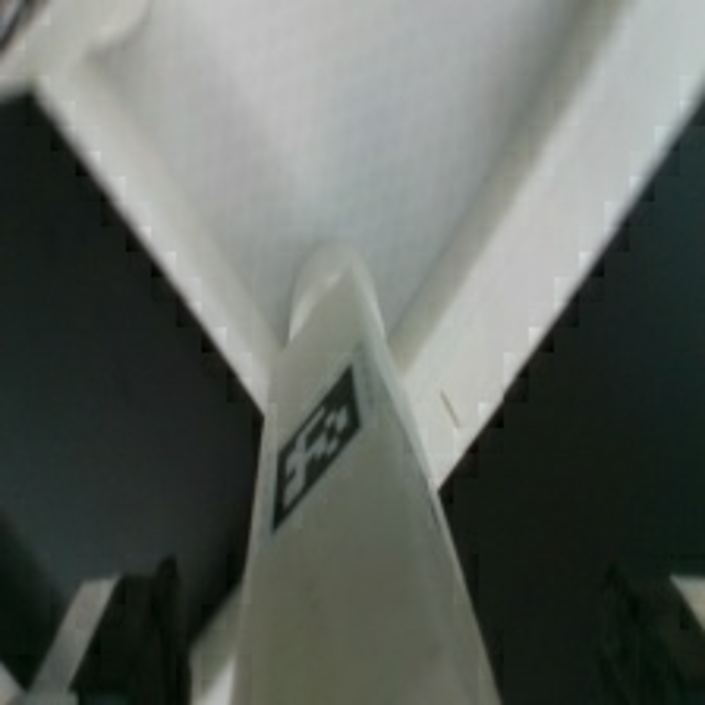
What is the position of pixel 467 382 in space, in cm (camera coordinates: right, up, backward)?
(3.8, -0.7, -17.1)

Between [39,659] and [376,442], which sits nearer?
[376,442]

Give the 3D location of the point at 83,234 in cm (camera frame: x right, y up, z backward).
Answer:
(-9.8, 2.3, -17.8)

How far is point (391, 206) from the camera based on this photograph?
182 mm

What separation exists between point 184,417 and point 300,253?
0.196 ft

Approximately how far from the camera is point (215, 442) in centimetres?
19.8

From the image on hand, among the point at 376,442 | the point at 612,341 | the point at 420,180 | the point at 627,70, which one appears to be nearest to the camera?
the point at 376,442

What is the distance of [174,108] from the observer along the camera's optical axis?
0.17 metres

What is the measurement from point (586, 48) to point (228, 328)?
124 mm

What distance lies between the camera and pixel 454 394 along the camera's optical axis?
172 millimetres

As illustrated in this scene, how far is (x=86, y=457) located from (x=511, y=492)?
174 mm

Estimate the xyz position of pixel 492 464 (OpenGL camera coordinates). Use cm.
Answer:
(5.7, -2.8, -21.1)

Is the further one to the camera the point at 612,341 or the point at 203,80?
the point at 612,341

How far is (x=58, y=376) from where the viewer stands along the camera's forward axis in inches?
7.38

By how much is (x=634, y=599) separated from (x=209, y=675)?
176 millimetres

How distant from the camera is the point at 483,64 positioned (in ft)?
0.57

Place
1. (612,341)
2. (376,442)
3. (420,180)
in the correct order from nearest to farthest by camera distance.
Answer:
(376,442)
(420,180)
(612,341)

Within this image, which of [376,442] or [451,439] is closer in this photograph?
[376,442]

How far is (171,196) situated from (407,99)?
0.279 feet

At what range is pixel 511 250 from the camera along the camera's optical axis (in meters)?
0.16

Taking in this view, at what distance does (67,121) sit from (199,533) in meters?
0.10

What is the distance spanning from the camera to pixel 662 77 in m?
0.16

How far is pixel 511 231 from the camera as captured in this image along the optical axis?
0.532 feet
